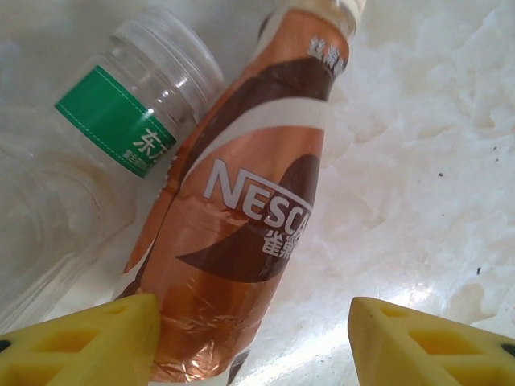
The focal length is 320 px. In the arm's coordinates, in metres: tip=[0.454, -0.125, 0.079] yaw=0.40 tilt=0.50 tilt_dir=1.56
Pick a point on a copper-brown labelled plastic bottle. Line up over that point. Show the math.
Copper-brown labelled plastic bottle: at (242, 233)
Where the gripper would land: (254, 310)
Gap right in the picture ≈ -0.004 m
Gap up in the picture ≈ 0.022 m
Picture right, in the arm's axes = (cos(yaw), sin(yaw)) = (cos(0.40), sin(0.40)) = (0.921, 0.389)
Picture up, in the arm's axes = (-sin(yaw), cos(yaw)) = (-0.389, 0.921)
Move = gap right × picture right + gap up × picture up = -0.004 × (0.921, 0.389) + 0.022 × (-0.389, 0.921) = (-0.012, 0.019) m
New position = tip + move = (0.454, -0.125) + (-0.012, 0.019) = (0.442, -0.106) m
Distance to move = √((-0.012)² + 0.019²) = 0.022 m
Lined up already (within 0.02 m)? 0.022 ≥ 0.02, so no
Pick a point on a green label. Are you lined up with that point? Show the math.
Green label: at (121, 121)
Where the gripper would land: (254, 310)
Gap right in the picture ≈ -0.040 m
Gap up in the picture ≈ 0.056 m
Picture right, in the arm's axes = (cos(yaw), sin(yaw)) = (cos(0.40), sin(0.40)) = (0.921, 0.389)
Picture up, in the arm's axes = (-sin(yaw), cos(yaw)) = (-0.389, 0.921)
Move = gap right × picture right + gap up × picture up = -0.040 × (0.921, 0.389) + 0.056 × (-0.389, 0.921) = (-0.059, 0.036) m
New position = tip + move = (0.454, -0.125) + (-0.059, 0.036) = (0.395, -0.089) m
Distance to move = √((-0.059)² + 0.036²) = 0.069 m
Lined up (within 0.02 m)? 0.069 ≥ 0.02, so no
